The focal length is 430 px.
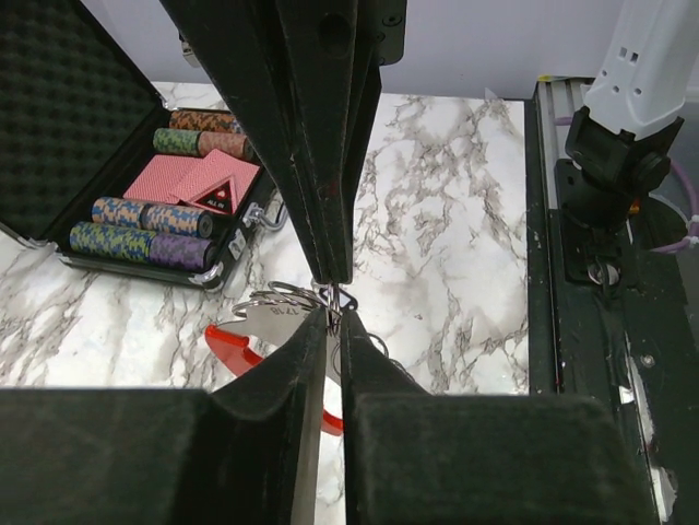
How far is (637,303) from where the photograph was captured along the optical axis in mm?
427

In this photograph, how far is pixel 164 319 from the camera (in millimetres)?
460

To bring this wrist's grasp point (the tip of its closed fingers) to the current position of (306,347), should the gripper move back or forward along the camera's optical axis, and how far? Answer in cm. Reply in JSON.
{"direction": "back", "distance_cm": 4.1}

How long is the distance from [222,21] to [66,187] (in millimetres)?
544

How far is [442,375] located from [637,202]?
0.334m

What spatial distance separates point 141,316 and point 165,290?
0.126ft

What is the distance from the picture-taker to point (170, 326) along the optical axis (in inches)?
17.88

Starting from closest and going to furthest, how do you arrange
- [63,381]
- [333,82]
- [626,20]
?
[333,82]
[626,20]
[63,381]

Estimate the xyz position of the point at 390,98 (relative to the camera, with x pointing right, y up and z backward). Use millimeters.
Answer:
(61, 272, -689)

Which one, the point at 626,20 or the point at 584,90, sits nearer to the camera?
the point at 626,20

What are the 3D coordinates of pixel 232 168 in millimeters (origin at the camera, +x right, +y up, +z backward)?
(-158, 130, -562)

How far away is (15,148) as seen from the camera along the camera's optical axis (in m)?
0.483

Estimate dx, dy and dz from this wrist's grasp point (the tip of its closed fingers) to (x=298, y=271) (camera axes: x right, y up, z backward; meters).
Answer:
(-0.055, 0.014, -0.338)

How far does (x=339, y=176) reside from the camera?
0.399 feet

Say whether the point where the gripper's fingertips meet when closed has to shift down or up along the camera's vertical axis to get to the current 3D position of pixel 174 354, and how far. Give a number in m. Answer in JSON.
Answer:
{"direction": "down", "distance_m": 0.070}

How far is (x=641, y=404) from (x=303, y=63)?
1.347 feet

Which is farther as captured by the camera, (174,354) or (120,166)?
(120,166)

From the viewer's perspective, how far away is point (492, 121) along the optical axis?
632 millimetres

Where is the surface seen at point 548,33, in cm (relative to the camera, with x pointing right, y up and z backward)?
(29.3, 34.9, -63.1)

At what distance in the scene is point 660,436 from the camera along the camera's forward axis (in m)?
0.351

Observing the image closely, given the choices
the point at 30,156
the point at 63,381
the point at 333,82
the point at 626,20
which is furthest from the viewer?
the point at 30,156

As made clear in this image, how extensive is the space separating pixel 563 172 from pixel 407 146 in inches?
8.22

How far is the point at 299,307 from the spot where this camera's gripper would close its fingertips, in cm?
1.8

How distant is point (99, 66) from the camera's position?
578mm

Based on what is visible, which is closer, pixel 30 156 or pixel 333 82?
pixel 333 82

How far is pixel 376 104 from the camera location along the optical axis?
0.527 feet

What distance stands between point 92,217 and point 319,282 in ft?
1.605
